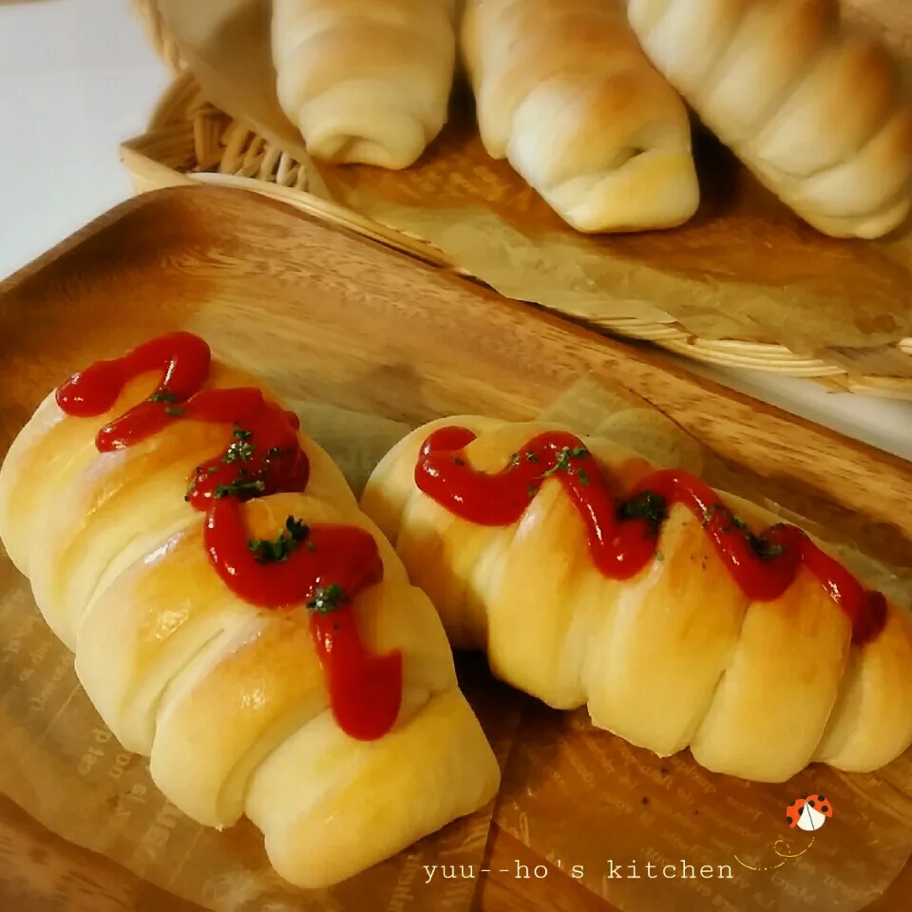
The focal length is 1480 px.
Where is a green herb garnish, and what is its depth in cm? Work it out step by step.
Pixel: (280, 542)
Endpoints: (256, 556), (307, 527)
Apparent size = √((307 - 256)² + (556 - 527)²) = 59 px
Real size ≈ 1.2 cm
Distance from the camera = focal length × real size / apparent size = 1480 × 1.2 / 59 = 30.1 cm
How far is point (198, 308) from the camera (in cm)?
42.9
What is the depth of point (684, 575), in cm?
31.3
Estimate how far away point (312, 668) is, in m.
0.296
